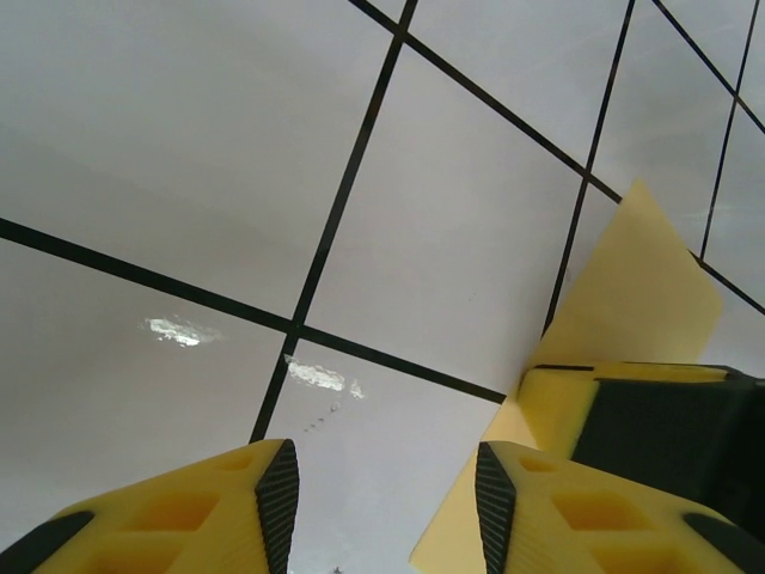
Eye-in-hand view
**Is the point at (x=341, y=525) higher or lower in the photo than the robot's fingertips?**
lower

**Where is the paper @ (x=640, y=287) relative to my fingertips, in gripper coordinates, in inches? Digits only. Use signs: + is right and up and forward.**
4.7, -1.0, 5.1

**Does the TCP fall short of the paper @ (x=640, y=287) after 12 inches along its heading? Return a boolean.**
false

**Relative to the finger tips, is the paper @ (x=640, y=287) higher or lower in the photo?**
higher

